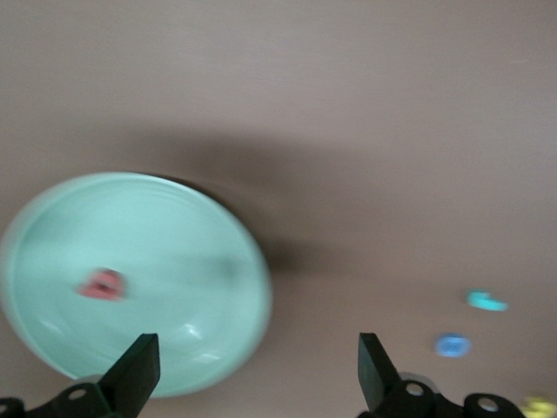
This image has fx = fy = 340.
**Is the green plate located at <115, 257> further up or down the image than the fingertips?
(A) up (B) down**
(A)

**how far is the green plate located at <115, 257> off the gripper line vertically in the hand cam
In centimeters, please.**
1.5 cm up

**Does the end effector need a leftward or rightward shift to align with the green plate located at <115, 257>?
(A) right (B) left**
(B)

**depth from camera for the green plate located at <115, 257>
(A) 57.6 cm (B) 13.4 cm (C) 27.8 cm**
(C)

